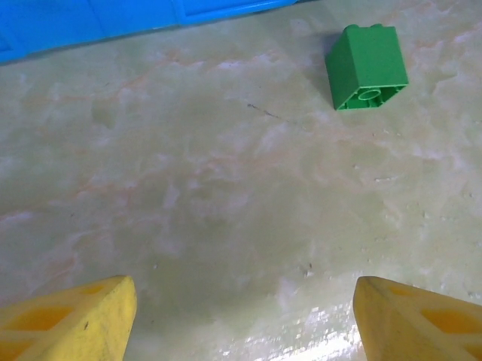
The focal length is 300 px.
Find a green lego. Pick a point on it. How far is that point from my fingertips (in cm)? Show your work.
Where the fingertips would meet: at (244, 272), depth ≈ 9.5 cm
Green lego: at (365, 67), depth ≈ 16.7 cm
Ahead = object depth − fingertip depth = 16.7 − 9.5 = 7.2 cm
Right of the fingertips ≈ 7.0 cm
Down from the fingertips ≈ -9.4 cm
Straight-line distance = √(ahead² + right² + down²) = √(7.2² + 7.0² + (-9.4)²) = 13.8 cm
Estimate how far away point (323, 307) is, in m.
0.170
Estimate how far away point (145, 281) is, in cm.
16.1
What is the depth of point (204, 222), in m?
0.171
